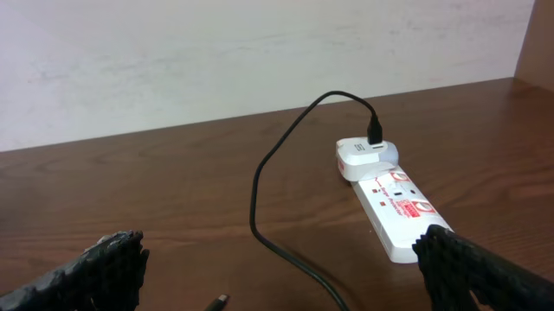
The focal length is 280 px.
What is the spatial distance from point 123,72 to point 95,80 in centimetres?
6.1

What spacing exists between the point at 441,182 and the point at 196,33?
47.4 cm

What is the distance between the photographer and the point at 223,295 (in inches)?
10.27

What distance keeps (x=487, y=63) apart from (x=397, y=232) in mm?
537

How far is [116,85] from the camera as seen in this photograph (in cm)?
56.4

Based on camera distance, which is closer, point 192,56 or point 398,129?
point 398,129

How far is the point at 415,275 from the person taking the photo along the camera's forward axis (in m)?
0.250

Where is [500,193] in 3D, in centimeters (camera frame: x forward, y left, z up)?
(31.6, -25.8, -4.4)

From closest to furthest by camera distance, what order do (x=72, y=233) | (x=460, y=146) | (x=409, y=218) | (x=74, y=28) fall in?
(x=409, y=218) < (x=72, y=233) < (x=460, y=146) < (x=74, y=28)

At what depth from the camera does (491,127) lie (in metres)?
0.431

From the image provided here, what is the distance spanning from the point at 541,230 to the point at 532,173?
98 millimetres

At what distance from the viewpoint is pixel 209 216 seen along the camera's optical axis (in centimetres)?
35.6

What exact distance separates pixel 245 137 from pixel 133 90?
0.848 feet

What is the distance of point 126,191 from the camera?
16.97 inches

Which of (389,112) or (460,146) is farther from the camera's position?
(389,112)

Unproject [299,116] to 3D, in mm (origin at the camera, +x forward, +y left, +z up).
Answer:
(560, -50, 76)

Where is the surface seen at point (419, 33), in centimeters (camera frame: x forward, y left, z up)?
(54.7, -28.6, 23.8)

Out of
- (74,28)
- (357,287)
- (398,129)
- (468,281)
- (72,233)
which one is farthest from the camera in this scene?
(74,28)

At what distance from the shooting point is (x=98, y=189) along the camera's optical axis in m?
0.448

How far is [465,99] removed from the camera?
521mm

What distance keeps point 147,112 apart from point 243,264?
1.443 ft

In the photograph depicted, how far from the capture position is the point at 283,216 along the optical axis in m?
0.336

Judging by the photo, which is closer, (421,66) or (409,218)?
(409,218)
